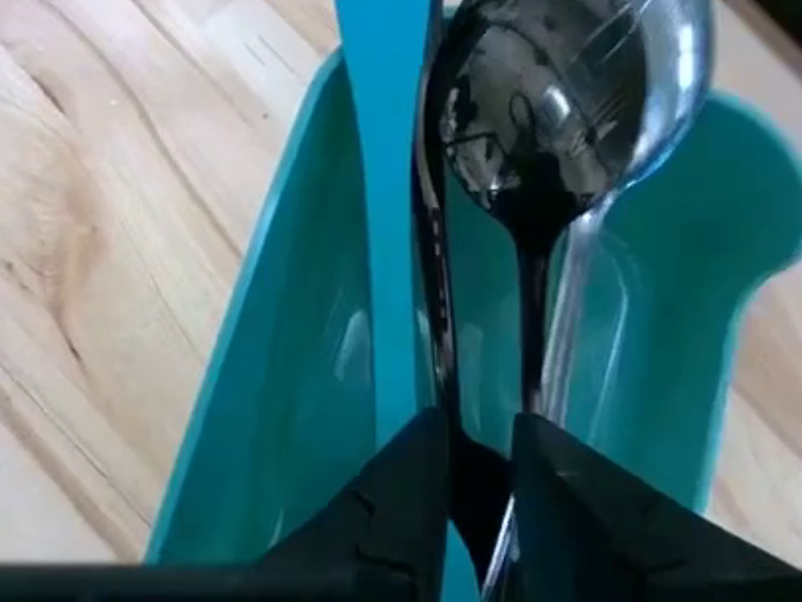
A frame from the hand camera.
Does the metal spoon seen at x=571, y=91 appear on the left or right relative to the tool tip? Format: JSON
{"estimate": "right"}
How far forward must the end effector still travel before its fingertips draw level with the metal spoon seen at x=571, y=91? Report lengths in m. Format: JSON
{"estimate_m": 0.028}
